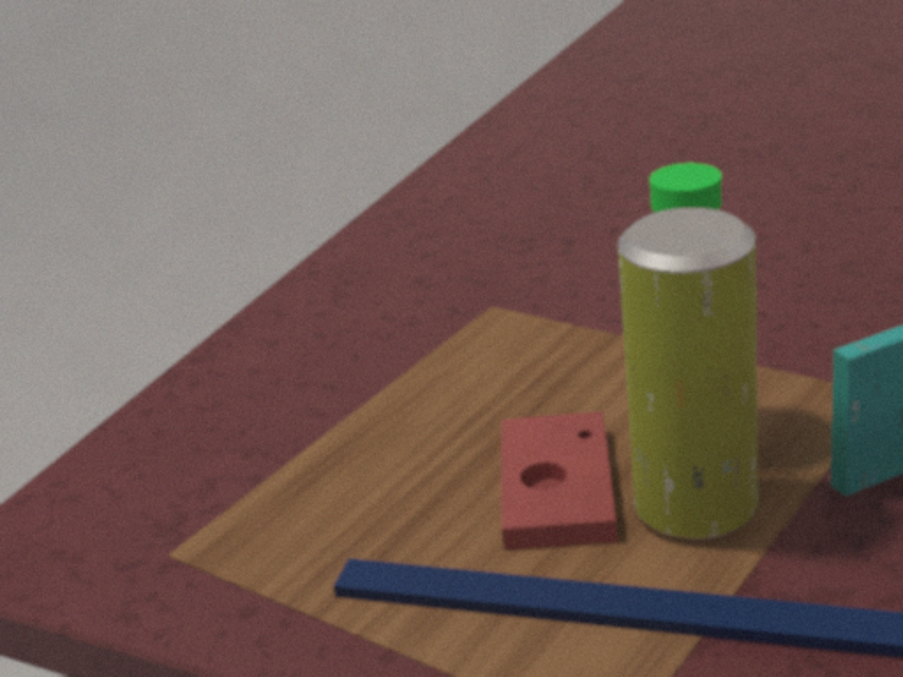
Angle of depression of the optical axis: 28 deg
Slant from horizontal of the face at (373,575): 0 deg
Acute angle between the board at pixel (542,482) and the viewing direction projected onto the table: 6 deg
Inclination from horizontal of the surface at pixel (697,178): 1 deg
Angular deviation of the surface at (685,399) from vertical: 0 deg
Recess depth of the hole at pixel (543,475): 0.009 m
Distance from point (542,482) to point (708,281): 0.150 m
